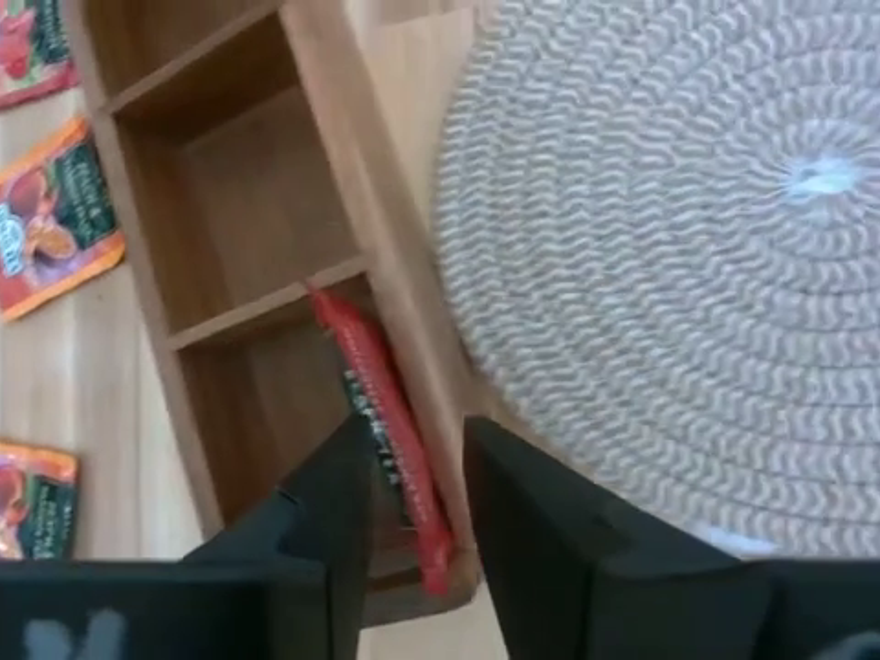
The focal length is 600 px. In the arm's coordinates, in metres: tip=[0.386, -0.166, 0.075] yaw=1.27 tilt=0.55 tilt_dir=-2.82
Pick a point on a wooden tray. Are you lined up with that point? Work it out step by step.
Wooden tray: pixel (263, 202)
Going straight down, the gripper lands at: (456, 422)
Gap right in the image ~ -0.076 m
Gap up in the image ~ 0.074 m
Image right, in the arm's axes = (cos(yaw), sin(yaw)) = (cos(1.27), sin(1.27)) = (0.296, 0.955)
Image up, in the arm's axes = (-sin(yaw), cos(yaw)) = (-0.955, 0.296)
Move = gap right * image right + gap up * image up = -0.076 * (0.296, 0.955) + 0.074 * (-0.955, 0.296) = (-0.093, -0.051) m
Target = tip + move = (0.386, -0.166) + (-0.093, -0.051) = (0.293, -0.217) m
Distance to move = sqrt((-0.093)**2 + (-0.051)**2) = 0.106 m
Lined up (within 0.02 m)? 0.106 >= 0.02, so no
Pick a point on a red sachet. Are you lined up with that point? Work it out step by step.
Red sachet: pixel (356, 332)
Going straight down, the gripper lands at: (456, 422)
Gap right in the image ~ -0.025 m
Gap up in the image ~ 0.023 m
Image right, in the arm's axes = (cos(yaw), sin(yaw)) = (cos(1.27), sin(1.27)) = (0.296, 0.955)
Image up, in the arm's axes = (-sin(yaw), cos(yaw)) = (-0.955, 0.296)
Move = gap right * image right + gap up * image up = -0.025 * (0.296, 0.955) + 0.023 * (-0.955, 0.296) = (-0.029, -0.017) m
Target = tip + move = (0.386, -0.166) + (-0.029, -0.017) = (0.357, -0.183) m
Distance to move = sqrt((-0.029)**2 + (-0.017)**2) = 0.034 m
Lined up (within 0.02 m)? 0.034 >= 0.02, so no
